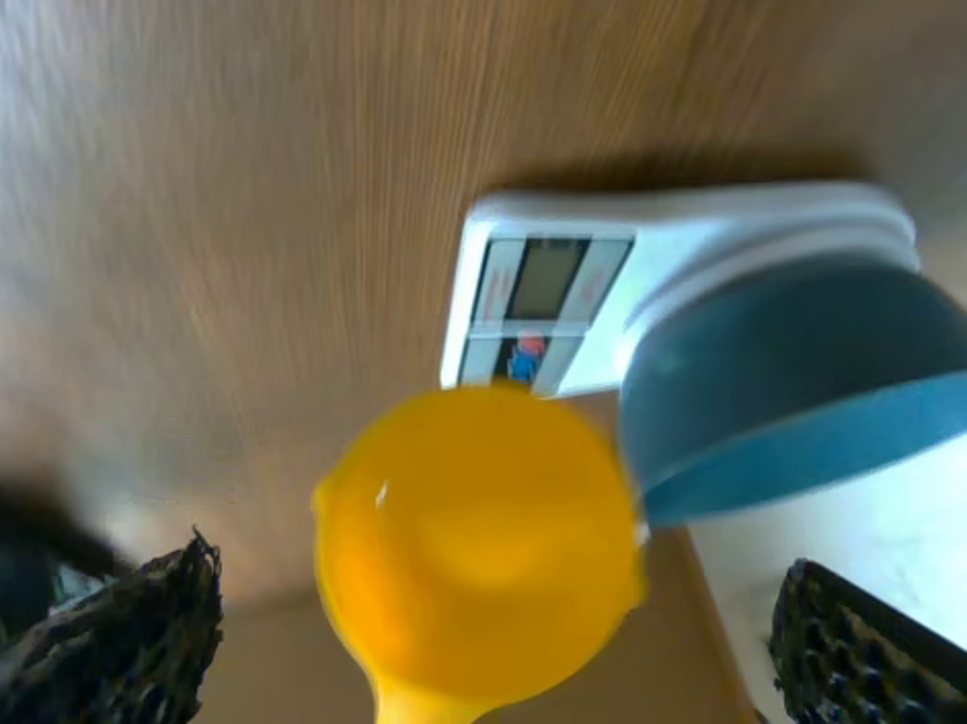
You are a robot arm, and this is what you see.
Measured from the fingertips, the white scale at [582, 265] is 183 millimeters away.
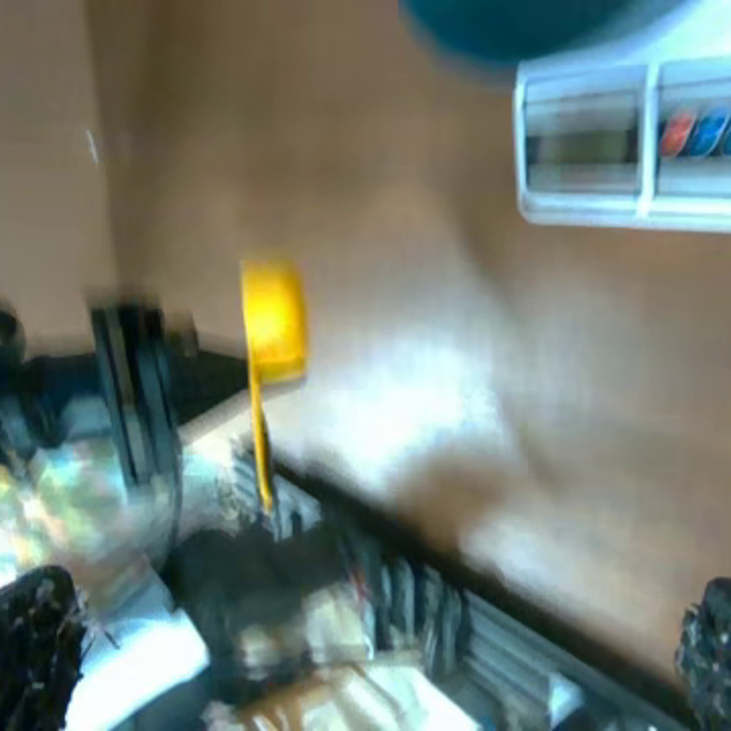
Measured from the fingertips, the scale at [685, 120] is 270 millimeters away.
